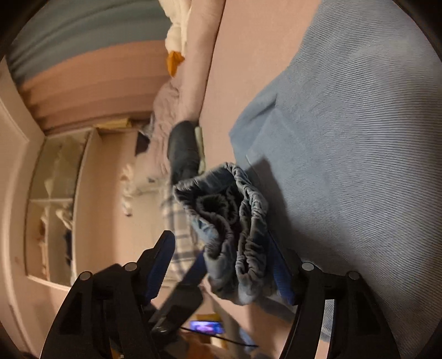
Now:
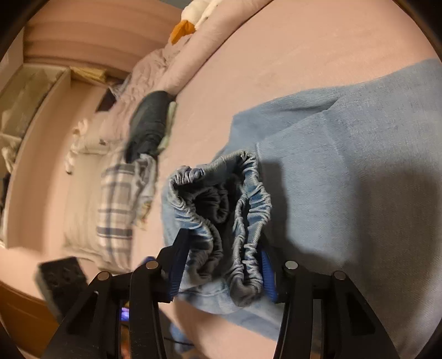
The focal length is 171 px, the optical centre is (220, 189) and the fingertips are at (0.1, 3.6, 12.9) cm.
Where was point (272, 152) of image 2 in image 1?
[257, 157]
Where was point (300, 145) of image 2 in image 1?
[272, 145]
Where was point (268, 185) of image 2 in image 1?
[265, 186]
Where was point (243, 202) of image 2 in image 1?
[245, 203]
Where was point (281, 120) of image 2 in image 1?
[256, 127]
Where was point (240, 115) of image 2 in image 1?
[233, 131]
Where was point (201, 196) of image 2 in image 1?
[213, 204]
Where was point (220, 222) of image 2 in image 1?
[232, 223]
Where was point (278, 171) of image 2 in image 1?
[267, 172]
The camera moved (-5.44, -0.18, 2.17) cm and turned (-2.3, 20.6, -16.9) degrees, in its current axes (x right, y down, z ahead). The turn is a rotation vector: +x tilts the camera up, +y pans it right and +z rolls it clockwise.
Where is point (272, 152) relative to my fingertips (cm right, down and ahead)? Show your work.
In image 1: (257, 157)
Lens distortion: small
Without the rotation = (257, 157) rotated by (2.3, -20.6, 16.9) degrees = (204, 154)
Shift in x = 204 − 272 = -68 px
Pixels from centre = 204 − 220 = -16 px
Depth = (focal length × move right − pixels from centre × move ahead) / shift = (171 × (-5.44) − (-16) × 2.17) / (-68) = (-930.24 − (-34.72)) / (-68) = -895.52 / (-68) = 13.2 cm
Right of the camera ≈ 4.2 cm
Down from the camera ≈ -3.0 cm
From the fingertips = (right, down, depth) − fingertips = (4.2, -3.0, 13.2) − (0.1, 3.6, 12.9) = (4.1, -6.6, 0.3) cm
Would the fingertips close on that exact spot? no
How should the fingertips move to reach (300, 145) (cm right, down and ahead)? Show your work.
In image 1: (272, 145)
Lens distortion: large, but it has little effect on this depth
Without the rotation = (272, 145) rotated by (2.3, -20.6, 16.9) degrees = (221, 148)
Shift in x = 221 − 300 = -79 px
Pixels from centre = 221 − 220 = 1 px
Depth = (focal length × move right − pixels from centre × move ahead) / shift = (171 × (-5.44) − 1 × 2.17) / (-79) = (-930.24 − 2.17) / (-79) = -932.41 / (-79) = 11.8 cm
Right of the camera ≈ 6.2 cm
Down from the camera ≈ -3.3 cm
From the fingertips = (right, down, depth) − fingertips = (6.2, -3.3, 11.8) − (0.1, 3.6, 12.9) = (6.1, -6.9, -1.1) cm
Would the fingertips close on that exact spot? no
